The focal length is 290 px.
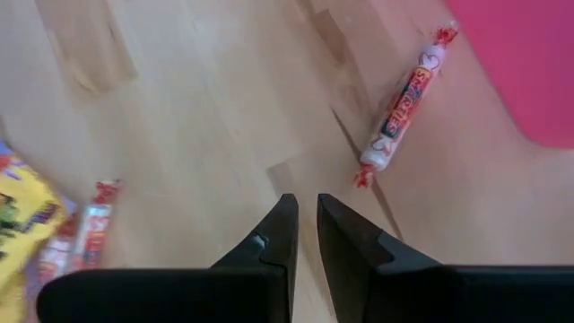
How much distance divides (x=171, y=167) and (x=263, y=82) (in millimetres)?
66

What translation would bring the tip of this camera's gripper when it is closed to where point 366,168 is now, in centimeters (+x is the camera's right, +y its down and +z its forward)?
(2.7, -1.4, 2.6)

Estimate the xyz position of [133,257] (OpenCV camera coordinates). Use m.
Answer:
(-0.080, 0.051, 0.152)

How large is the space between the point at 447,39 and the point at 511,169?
7.0 cm

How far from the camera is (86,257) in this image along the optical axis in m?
0.15

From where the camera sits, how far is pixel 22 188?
154mm

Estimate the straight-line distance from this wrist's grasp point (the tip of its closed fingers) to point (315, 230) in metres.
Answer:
0.04

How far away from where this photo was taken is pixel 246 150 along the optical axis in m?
0.15

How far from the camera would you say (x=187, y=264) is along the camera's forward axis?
14.8 cm

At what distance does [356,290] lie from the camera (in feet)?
0.23

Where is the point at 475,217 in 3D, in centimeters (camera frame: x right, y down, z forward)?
(8.8, 2.7, 13.4)

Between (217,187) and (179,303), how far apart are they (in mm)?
118

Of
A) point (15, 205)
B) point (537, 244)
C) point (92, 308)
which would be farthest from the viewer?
point (15, 205)

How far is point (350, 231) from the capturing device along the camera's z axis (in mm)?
76

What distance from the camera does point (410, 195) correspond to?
0.454 feet

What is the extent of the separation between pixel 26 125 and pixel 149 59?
0.275ft

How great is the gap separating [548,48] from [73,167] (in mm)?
253

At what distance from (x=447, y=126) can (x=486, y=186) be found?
3.3cm

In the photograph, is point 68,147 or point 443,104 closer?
point 443,104

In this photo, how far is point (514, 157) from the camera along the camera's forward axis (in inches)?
5.29

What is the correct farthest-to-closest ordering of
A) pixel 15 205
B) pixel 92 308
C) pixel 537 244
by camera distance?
pixel 15 205
pixel 537 244
pixel 92 308

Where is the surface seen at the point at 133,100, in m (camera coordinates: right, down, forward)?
(-0.086, -0.033, 0.163)

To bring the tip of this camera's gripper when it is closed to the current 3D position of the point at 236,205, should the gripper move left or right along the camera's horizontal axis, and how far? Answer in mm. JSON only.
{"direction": "left", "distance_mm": 36}

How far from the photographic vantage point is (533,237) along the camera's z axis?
12.9 cm

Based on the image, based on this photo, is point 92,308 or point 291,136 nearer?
point 92,308

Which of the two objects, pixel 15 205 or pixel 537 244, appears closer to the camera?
pixel 537 244

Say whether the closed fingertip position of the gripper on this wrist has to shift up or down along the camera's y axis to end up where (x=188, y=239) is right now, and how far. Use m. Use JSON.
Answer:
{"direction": "down", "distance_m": 0.023}
